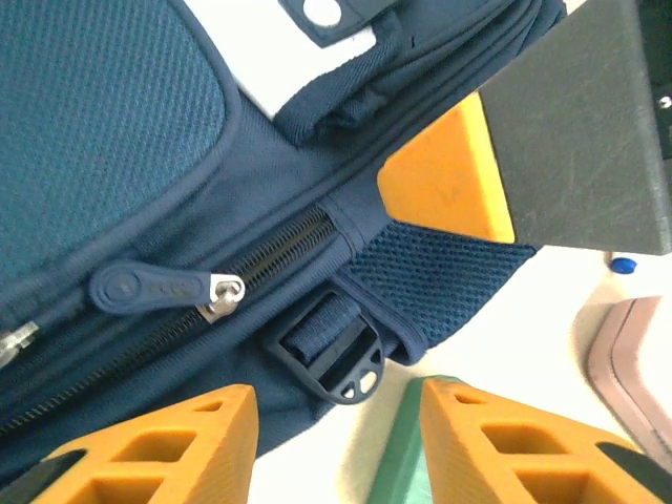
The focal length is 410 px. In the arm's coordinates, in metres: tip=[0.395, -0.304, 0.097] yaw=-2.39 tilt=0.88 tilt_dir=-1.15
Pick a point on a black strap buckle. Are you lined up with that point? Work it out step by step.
Black strap buckle: at (336, 354)
Where the gripper would land if lowered vertically: (281, 405)
Gap right in the image ≈ 0.014 m
Gap up in the image ≈ 0.017 m
Image right, in the arm's axes = (cos(yaw), sin(yaw)) = (cos(-2.39), sin(-2.39)) = (-0.731, -0.683)
Image up, in the arm's axes = (-sin(yaw), cos(yaw)) = (0.683, -0.731)
Move = gap right × image right + gap up × image up = 0.014 × (-0.731, -0.683) + 0.017 × (0.683, -0.731) = (0.001, -0.022) m
New position = tip + move = (0.395, -0.304) + (0.001, -0.022) = (0.396, -0.326) m
Length of the move = √(0.001² + (-0.022)²) = 0.022 m
Lined up (within 0.02 m)? 0.022 ≥ 0.02, so no
